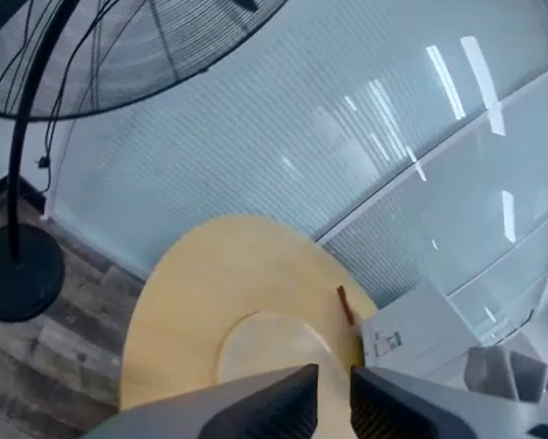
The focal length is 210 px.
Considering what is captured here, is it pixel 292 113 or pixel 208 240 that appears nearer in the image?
pixel 208 240

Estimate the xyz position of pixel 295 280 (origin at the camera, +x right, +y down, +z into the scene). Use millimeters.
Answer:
(46, 140, 465)

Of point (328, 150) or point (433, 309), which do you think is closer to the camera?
point (433, 309)

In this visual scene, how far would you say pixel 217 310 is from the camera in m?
0.265

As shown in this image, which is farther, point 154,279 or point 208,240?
point 208,240

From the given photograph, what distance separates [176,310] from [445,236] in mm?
1172

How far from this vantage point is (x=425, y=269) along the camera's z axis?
36.84 inches

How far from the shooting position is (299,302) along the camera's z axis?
409 millimetres

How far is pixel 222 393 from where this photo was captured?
0.074m

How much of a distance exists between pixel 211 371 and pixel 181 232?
0.749m

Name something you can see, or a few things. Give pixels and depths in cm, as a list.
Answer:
- plate (258, 343): 25.7 cm

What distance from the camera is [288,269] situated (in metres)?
0.479

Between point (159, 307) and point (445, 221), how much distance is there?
1134mm

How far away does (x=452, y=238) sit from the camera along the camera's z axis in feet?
2.749

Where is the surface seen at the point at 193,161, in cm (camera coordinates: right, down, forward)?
(-28.0, -20.5, 74.4)

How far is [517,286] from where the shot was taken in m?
0.999

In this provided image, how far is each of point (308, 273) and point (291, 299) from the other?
0.532ft

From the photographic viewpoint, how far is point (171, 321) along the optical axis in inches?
8.36
